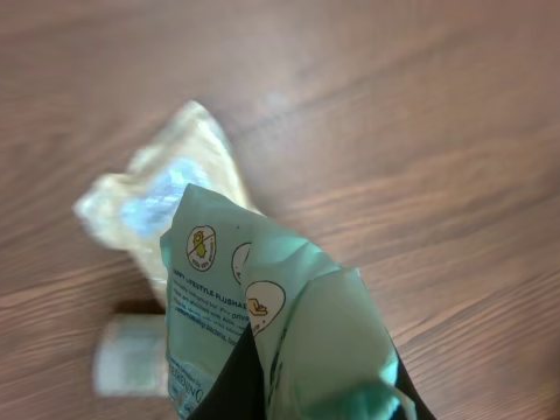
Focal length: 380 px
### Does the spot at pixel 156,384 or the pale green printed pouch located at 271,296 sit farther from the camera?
spot at pixel 156,384

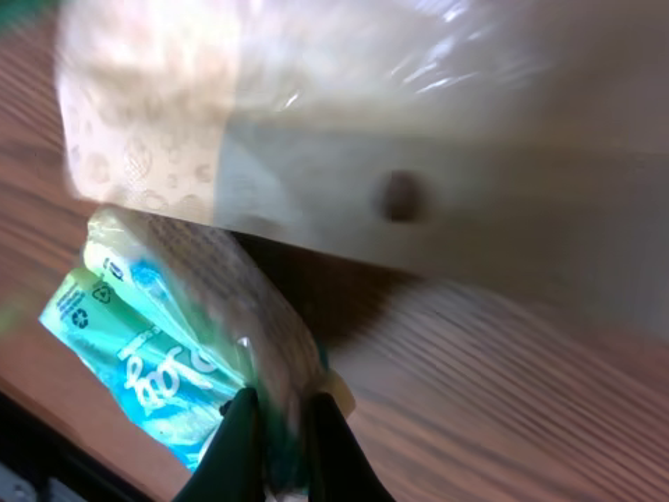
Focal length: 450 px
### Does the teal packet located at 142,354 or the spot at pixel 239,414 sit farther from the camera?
teal packet located at 142,354

